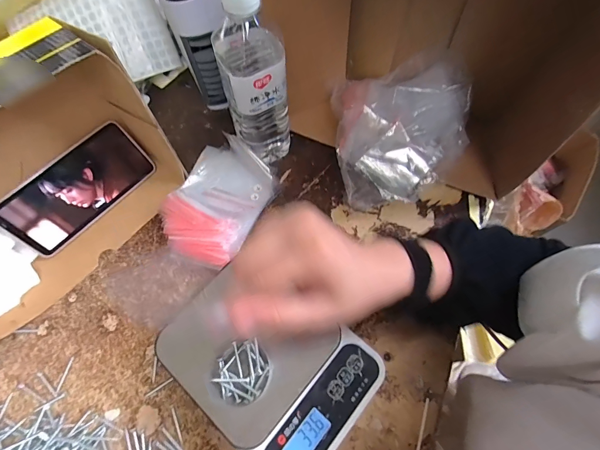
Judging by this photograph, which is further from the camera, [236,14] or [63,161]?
[63,161]

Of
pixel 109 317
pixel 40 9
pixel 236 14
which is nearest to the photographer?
pixel 236 14

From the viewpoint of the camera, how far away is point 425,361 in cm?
34.2

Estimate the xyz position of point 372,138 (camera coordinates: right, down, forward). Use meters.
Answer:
(0.088, -0.105, 0.400)

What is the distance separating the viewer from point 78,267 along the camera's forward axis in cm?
39.5

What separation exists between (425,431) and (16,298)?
45.0cm

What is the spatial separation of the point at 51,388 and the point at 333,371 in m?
0.28

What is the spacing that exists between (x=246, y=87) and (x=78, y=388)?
1.135 feet

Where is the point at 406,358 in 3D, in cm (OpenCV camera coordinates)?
(11.0, 13.8, 34.2)

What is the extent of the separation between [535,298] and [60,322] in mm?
470

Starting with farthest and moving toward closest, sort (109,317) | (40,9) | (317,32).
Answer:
(40,9), (317,32), (109,317)

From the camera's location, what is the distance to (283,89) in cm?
34.7

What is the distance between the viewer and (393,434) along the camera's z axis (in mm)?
311

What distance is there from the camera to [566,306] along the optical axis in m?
0.25

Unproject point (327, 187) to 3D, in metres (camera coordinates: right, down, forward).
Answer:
(0.035, -0.049, 0.429)

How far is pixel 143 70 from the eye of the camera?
1.558 ft

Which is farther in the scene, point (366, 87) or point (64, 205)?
point (366, 87)

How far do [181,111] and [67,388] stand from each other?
0.37 m

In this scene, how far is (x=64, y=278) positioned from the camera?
0.39 metres

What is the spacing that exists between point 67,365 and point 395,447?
338 millimetres

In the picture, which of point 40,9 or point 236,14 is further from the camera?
point 40,9

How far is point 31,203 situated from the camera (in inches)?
14.29

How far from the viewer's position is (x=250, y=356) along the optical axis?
0.30m
